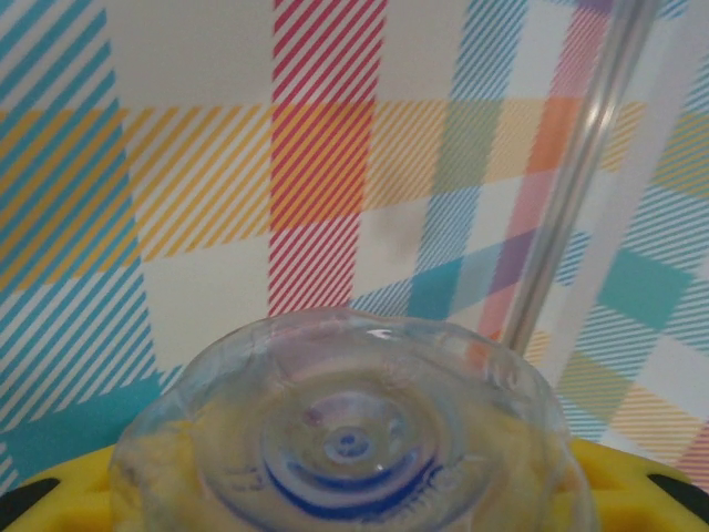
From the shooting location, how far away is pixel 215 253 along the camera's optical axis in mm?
281

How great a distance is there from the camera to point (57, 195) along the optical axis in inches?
8.20

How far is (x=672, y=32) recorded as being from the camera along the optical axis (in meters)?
0.480

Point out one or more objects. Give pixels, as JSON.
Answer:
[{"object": "clear plastic bottle", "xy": [349, 432]}]

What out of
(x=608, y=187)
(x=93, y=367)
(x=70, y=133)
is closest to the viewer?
(x=70, y=133)

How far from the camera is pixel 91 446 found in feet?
0.938

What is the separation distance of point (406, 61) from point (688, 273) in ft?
1.493

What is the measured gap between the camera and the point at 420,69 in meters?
0.325

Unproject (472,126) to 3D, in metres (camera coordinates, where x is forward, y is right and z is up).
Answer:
(0.400, 0.115, 0.130)

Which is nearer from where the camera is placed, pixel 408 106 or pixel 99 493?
pixel 99 493

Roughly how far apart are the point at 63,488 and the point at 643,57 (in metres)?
0.651

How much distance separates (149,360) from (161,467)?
0.240m

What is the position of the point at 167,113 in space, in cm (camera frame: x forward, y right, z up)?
(22.4, -9.3, 8.0)

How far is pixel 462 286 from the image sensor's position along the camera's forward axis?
534 mm

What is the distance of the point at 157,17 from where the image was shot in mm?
202

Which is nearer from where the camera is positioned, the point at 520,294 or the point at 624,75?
the point at 624,75

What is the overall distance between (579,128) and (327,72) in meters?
0.410

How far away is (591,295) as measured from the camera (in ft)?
2.035
